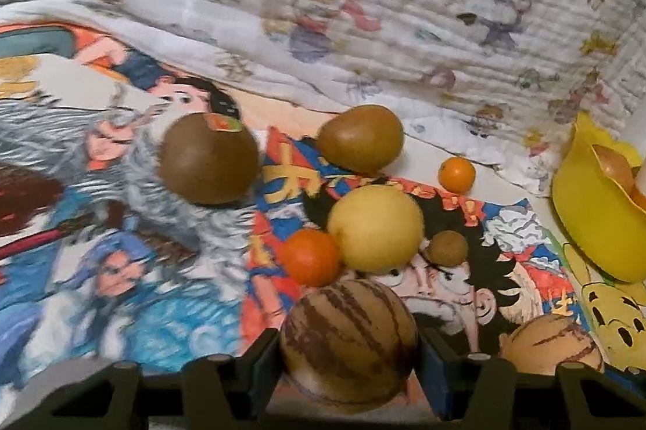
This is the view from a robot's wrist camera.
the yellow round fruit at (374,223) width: 5.6 cm.
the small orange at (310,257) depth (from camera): 23.8 cm.
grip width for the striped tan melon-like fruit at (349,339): 4.7 cm.
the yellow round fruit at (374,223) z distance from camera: 24.7 cm.
